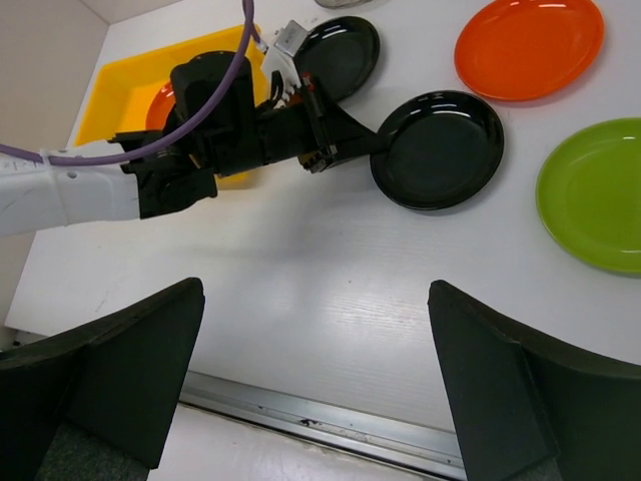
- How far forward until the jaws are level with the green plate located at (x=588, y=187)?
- It's 202 mm.
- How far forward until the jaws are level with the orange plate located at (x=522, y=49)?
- It's 378 mm.
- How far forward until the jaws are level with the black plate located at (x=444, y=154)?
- It's 285 mm.
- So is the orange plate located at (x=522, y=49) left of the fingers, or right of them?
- It's right for the orange plate located at (x=522, y=49).
